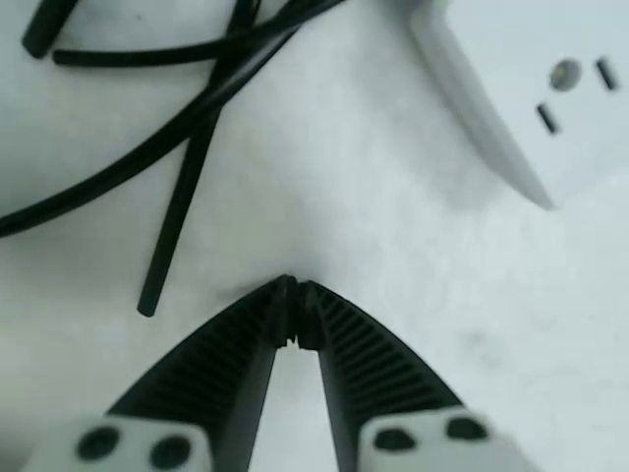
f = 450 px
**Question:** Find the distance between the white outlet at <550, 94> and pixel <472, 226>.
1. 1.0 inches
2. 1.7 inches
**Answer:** 2

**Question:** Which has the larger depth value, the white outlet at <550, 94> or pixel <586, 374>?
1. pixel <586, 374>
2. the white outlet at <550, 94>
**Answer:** 1

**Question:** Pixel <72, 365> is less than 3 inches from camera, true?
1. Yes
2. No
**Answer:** 2

